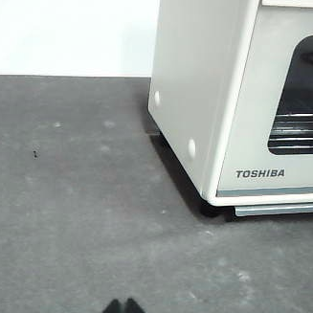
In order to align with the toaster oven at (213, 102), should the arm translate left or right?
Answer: right
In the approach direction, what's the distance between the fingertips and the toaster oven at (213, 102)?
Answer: 22.4 centimetres
